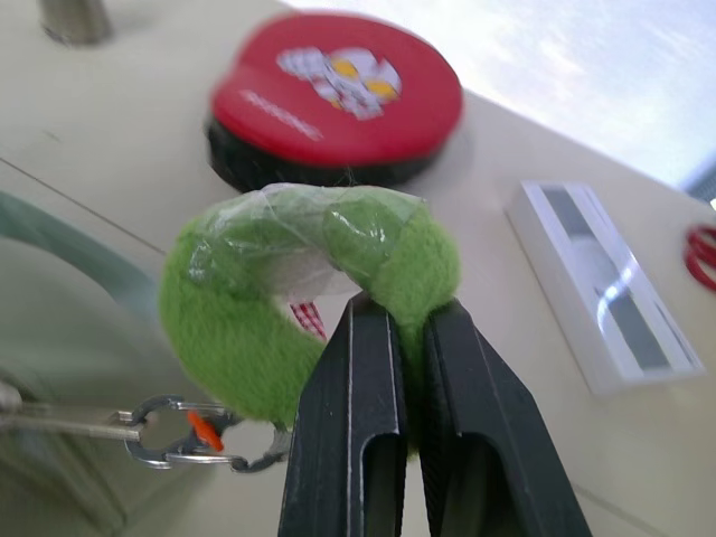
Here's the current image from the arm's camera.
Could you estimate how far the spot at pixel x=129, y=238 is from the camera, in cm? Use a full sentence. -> In camera coordinates, the spot at pixel x=129, y=238 has a depth of 32.5cm.
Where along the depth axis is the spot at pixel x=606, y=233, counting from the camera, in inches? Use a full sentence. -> The estimated depth of the spot at pixel x=606, y=233 from the camera is 15.0in.
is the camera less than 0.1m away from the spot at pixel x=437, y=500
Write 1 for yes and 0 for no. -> 1
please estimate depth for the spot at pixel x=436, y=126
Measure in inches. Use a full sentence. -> The distance from the camera to the spot at pixel x=436, y=126 is 14.8in.
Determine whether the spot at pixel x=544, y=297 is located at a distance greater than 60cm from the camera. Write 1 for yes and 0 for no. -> 0
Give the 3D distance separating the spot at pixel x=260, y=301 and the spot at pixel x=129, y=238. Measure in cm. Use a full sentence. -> The spot at pixel x=129, y=238 lies at a distance from the spot at pixel x=260, y=301 of about 27.1cm.
